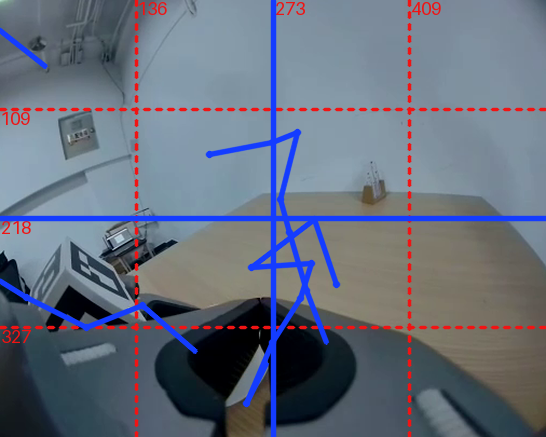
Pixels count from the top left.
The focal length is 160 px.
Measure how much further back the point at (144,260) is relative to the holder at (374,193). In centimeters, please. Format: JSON {"value_cm": 117.3}
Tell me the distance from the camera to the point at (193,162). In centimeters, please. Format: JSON {"value_cm": 104.1}
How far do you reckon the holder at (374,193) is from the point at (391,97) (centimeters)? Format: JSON {"value_cm": 32.0}
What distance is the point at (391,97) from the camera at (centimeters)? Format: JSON {"value_cm": 38.6}
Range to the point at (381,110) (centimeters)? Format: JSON {"value_cm": 42.3}
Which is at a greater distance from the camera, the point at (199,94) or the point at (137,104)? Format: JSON {"value": "point at (137,104)"}
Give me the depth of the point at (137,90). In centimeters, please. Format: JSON {"value_cm": 106.7}
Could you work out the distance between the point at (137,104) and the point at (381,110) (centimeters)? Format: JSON {"value_cm": 206.8}
